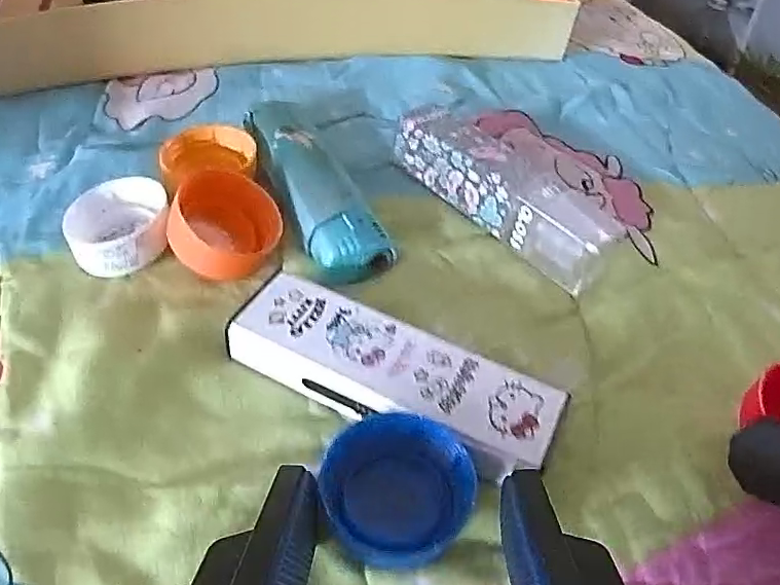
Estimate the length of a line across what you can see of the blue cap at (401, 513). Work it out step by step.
Real size ~ 3.2 cm
Endpoints: (391, 411), (407, 570)
Size in pixels = sqrt((407 - 391)**2 + (570 - 411)**2) = 160 px
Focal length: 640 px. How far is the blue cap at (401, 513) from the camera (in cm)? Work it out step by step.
Distance = focal length * real size / size in pixels = 640 * 3.2 / 160 = 12.8 cm
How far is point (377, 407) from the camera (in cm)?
13.6
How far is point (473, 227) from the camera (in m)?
0.196
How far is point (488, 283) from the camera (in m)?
0.180
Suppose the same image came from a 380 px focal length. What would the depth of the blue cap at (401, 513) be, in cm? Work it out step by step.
Distance = focal length * real size / size in pixels = 380 * 3.2 / 160 = 7.6 cm
